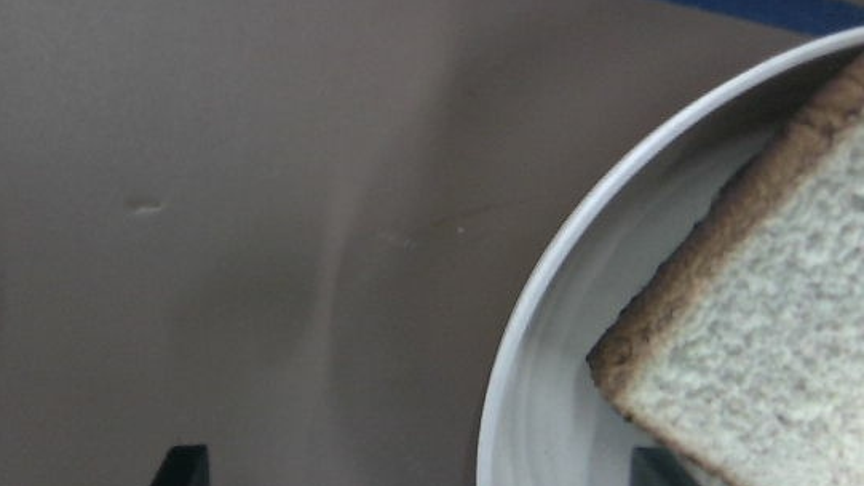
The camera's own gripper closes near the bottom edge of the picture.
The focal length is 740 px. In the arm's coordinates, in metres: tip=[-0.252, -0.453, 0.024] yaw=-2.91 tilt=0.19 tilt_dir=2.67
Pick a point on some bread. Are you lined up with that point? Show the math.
Bread: pixel (770, 362)
Going straight down, the gripper lands at: (387, 398)
Offset right in the image ≈ 0.080 m
Offset up in the image ≈ 0.019 m
Image right, in the arm's axes = (cos(yaw), sin(yaw)) = (cos(-2.91), sin(-2.91)) = (-0.973, -0.230)
Image up, in the arm's axes = (-sin(yaw), cos(yaw)) = (0.230, -0.973)
Move = offset right × image right + offset up × image up = 0.080 × (-0.973, -0.230) + 0.019 × (0.230, -0.973) = (-0.073, -0.037) m
Target = tip + move = (-0.252, -0.453) + (-0.073, -0.037) = (-0.325, -0.490) m
Length of the move = √((-0.073)² + (-0.037)²) = 0.082 m
Lined up (within 0.02 m)? 0.082 ≥ 0.02, so no
